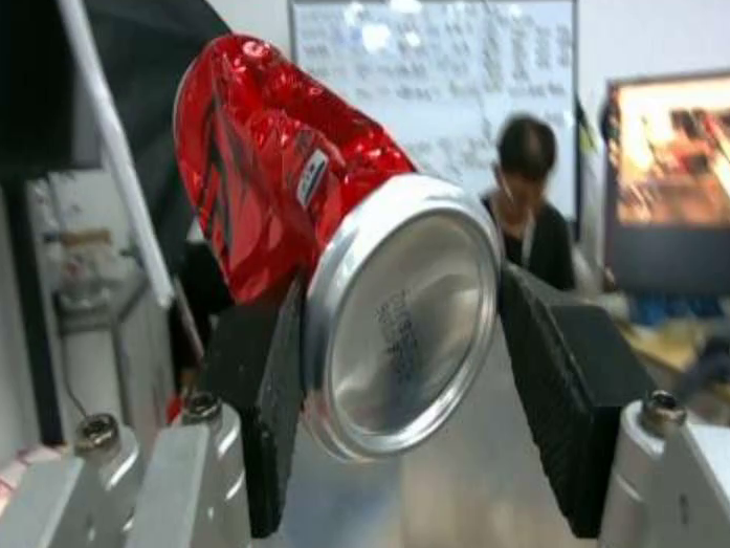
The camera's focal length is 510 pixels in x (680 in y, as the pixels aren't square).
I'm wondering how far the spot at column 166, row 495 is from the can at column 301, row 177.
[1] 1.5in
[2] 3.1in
2
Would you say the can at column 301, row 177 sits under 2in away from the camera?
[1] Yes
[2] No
2
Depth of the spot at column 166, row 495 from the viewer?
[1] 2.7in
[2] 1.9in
1
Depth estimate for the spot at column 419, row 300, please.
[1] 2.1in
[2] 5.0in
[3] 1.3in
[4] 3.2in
2
